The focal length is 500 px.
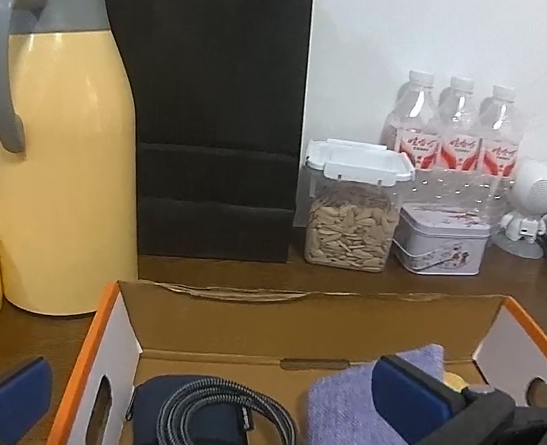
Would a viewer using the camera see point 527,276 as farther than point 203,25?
Yes

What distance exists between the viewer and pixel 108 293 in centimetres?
34.0

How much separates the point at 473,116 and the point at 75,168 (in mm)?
515

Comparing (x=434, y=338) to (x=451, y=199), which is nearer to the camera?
(x=434, y=338)

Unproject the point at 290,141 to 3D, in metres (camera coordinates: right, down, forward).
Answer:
(0.018, -0.085, 0.527)

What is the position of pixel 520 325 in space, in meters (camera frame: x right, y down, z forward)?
(0.203, 0.081, 0.369)

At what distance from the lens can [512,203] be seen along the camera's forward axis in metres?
0.671

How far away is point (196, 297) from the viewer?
37.0cm

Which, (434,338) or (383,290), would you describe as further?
(383,290)

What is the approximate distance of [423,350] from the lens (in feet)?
0.995

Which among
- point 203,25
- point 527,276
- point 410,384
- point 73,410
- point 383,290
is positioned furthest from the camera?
point 527,276

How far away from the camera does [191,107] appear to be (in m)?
0.513

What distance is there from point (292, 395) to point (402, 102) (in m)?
0.418

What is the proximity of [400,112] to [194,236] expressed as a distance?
1.015 ft

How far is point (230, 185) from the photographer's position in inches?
21.36

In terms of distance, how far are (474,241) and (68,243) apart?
0.454 metres

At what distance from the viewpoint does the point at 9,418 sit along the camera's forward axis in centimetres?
10.2

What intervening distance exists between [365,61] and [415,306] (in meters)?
0.354

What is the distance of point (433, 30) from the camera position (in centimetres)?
60.6

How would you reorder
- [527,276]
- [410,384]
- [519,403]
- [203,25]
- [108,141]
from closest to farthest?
[410,384] → [519,403] → [108,141] → [203,25] → [527,276]

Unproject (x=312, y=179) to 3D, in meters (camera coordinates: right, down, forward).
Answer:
(0.042, -0.046, 0.537)

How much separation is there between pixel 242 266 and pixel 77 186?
228 millimetres

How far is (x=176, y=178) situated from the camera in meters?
0.536
